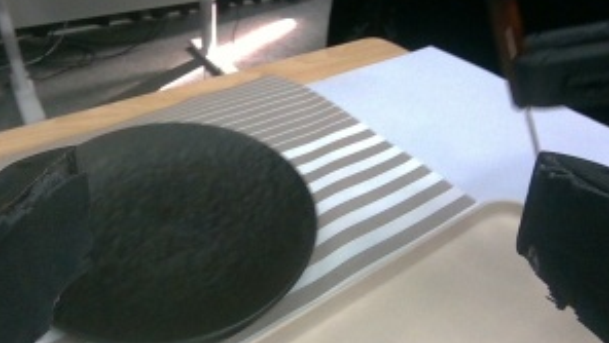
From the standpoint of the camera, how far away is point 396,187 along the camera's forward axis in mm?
386

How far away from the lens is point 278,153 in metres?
0.366

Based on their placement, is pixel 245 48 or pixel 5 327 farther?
pixel 245 48

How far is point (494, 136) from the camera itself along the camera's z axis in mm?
468

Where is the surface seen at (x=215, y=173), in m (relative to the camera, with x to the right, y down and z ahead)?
(-0.072, 0.002, 0.354)

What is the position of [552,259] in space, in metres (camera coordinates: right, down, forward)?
(0.045, 0.016, 0.088)

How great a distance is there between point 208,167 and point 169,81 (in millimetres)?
1498

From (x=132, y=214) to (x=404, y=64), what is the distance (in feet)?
1.328

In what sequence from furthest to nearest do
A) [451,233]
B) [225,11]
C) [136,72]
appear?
[225,11], [136,72], [451,233]

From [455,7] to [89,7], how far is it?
1244 millimetres

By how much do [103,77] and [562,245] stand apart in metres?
1.872

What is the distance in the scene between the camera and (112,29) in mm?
2036

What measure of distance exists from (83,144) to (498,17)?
0.994 ft

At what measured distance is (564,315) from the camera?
0.993 feet

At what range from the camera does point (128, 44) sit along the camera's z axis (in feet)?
6.386

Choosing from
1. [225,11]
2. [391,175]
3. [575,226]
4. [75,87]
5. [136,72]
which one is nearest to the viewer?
[575,226]

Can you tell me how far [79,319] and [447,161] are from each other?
328 millimetres

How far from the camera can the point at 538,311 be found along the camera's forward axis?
303 millimetres

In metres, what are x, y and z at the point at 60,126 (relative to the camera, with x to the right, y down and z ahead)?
(-0.250, -0.046, 0.433)

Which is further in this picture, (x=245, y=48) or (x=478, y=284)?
(x=245, y=48)

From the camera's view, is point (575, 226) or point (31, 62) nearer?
point (575, 226)

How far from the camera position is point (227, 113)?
448 millimetres

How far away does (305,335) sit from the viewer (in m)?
0.266
